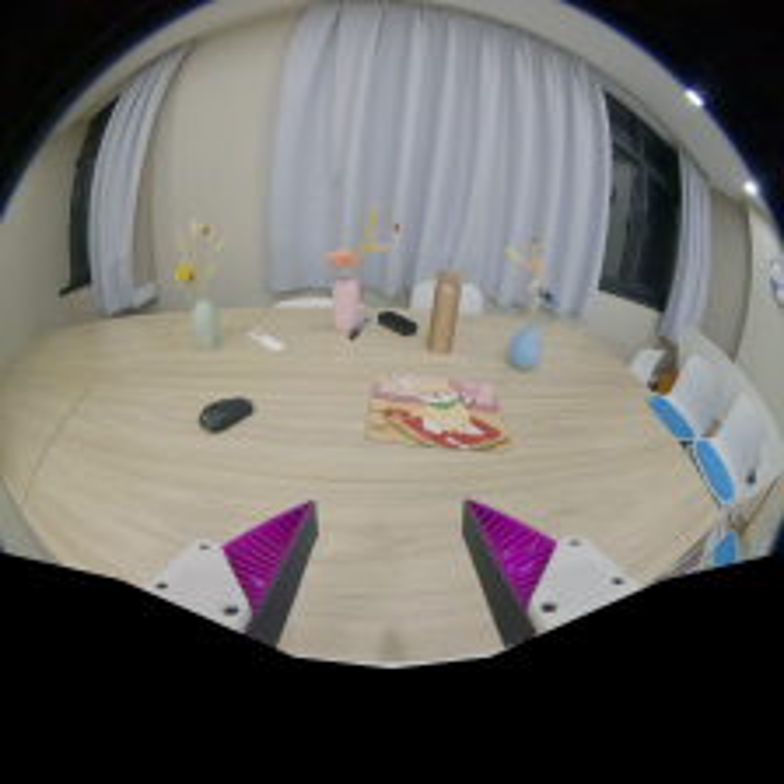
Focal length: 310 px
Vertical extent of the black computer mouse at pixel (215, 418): 32 millimetres.
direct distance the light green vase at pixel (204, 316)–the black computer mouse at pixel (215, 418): 328 millimetres.
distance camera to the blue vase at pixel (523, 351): 707 millimetres.
